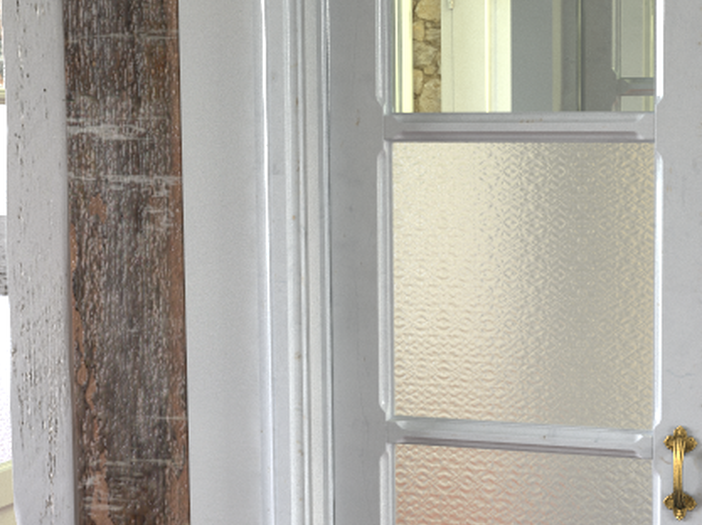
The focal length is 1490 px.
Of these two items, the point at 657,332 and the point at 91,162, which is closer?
the point at 657,332

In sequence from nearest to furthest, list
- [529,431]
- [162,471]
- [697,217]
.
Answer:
[697,217]
[529,431]
[162,471]

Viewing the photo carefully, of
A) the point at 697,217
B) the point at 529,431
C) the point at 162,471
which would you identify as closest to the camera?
the point at 697,217

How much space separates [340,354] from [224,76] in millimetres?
406

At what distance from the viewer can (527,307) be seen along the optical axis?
1958 millimetres

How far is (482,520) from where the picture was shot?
2.01 meters

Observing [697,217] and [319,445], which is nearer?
[697,217]

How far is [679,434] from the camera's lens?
1869mm

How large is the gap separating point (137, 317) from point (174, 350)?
0.24 ft

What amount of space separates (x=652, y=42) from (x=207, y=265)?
2.21 ft

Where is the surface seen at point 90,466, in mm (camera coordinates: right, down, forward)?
(-365, 290, 2181)

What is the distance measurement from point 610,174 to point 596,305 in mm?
172

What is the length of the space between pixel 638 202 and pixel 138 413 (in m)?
0.77

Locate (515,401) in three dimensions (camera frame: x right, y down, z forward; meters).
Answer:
(0.22, 0.19, 1.98)

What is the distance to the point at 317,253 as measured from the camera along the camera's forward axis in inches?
80.2

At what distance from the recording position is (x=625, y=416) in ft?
6.29

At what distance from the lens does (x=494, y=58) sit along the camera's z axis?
195cm

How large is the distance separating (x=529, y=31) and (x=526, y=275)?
32cm

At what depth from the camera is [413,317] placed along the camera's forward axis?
6.65ft

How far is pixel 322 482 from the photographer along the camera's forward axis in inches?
81.5

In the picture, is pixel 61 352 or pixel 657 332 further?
pixel 61 352

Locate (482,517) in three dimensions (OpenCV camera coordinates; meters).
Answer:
(0.18, 0.34, 2.01)

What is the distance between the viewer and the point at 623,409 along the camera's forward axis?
6.29ft
